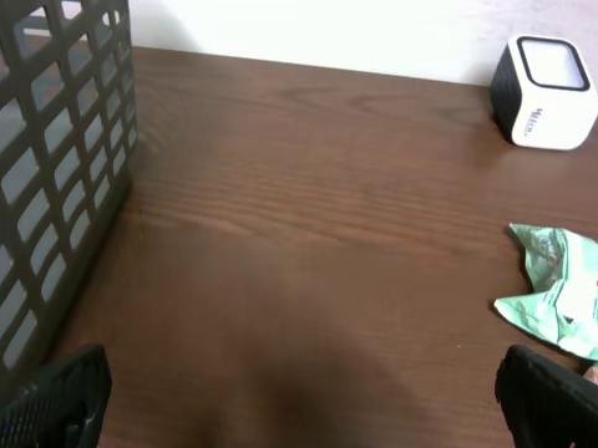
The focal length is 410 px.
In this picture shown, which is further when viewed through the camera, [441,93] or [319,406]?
[441,93]

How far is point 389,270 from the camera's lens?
302 mm

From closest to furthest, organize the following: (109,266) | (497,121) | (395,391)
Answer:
1. (395,391)
2. (109,266)
3. (497,121)

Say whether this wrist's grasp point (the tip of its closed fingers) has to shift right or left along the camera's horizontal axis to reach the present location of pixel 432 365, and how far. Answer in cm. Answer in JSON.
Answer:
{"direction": "right", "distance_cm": 8.4}

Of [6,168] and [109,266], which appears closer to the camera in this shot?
[6,168]

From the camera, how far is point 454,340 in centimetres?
26.3

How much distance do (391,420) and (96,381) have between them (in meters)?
0.177

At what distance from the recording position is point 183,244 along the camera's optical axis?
0.990 feet

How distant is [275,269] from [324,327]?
0.188 feet

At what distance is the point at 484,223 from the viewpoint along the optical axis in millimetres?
352

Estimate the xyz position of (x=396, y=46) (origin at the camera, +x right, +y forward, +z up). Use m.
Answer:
(0.132, 0.542, 0.239)

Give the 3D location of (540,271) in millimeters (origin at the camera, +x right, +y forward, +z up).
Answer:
(177, 294, -35)

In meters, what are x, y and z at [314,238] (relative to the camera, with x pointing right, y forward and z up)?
(0.012, 0.319, -0.011)

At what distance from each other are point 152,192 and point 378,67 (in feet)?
1.231

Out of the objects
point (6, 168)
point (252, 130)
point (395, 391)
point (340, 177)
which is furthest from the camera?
point (252, 130)

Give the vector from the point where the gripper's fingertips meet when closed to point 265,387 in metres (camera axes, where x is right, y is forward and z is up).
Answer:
(-0.018, 0.134, -0.059)

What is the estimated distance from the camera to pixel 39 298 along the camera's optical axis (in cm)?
21.0

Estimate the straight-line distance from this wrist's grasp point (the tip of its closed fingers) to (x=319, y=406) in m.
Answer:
0.147

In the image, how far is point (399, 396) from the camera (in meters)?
0.233

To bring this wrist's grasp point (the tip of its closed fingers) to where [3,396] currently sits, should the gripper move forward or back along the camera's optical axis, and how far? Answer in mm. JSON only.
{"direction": "back", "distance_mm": 25}

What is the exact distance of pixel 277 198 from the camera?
13.76 inches

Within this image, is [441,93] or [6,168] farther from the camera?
[441,93]

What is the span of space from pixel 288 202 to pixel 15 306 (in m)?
0.207

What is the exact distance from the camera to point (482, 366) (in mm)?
252

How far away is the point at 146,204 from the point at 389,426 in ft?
0.790

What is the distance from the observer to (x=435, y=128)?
1.523ft

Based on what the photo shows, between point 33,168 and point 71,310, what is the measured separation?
0.100 metres
